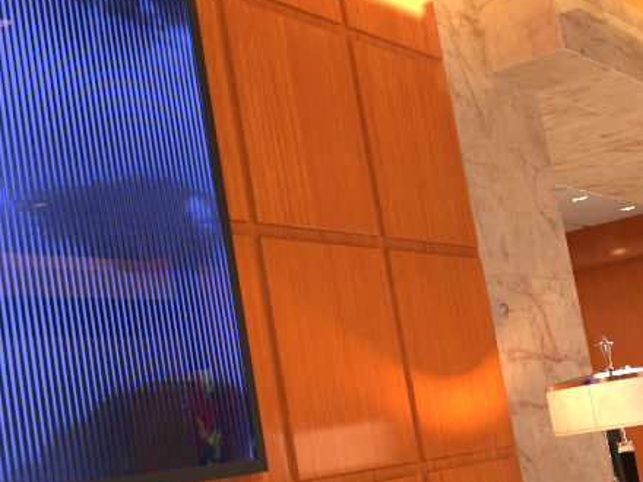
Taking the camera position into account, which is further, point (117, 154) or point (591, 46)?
point (591, 46)

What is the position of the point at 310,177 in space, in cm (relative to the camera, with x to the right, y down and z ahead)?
(-4, -21, 434)

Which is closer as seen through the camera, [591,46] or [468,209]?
[468,209]

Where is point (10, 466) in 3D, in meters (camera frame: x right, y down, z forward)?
(-0.70, 0.51, 2.85)

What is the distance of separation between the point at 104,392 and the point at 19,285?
361mm

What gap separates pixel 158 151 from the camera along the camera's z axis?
3582 mm

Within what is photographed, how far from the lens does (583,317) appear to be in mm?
13874

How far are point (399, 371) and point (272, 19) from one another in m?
1.29

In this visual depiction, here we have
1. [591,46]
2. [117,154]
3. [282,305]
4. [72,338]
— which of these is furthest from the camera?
[591,46]

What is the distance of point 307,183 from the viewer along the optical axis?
4.32 m

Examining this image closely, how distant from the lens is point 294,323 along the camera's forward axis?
405cm

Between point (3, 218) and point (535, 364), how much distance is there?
316cm

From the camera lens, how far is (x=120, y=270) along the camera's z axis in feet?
10.9

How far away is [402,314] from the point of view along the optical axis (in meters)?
4.66

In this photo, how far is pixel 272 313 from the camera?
13.0ft

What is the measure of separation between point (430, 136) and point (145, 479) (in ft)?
7.79

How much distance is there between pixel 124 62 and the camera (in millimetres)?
3546

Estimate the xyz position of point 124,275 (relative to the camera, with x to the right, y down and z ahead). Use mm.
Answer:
(-511, 89, 3339)

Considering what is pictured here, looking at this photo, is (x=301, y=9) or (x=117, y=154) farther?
(x=301, y=9)

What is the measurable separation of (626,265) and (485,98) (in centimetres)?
822

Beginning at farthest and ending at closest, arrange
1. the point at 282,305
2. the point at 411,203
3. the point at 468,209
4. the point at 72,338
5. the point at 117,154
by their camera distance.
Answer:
the point at 468,209
the point at 411,203
the point at 282,305
the point at 117,154
the point at 72,338

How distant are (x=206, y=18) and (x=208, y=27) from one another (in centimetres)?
3

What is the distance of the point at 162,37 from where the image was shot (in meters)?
3.72
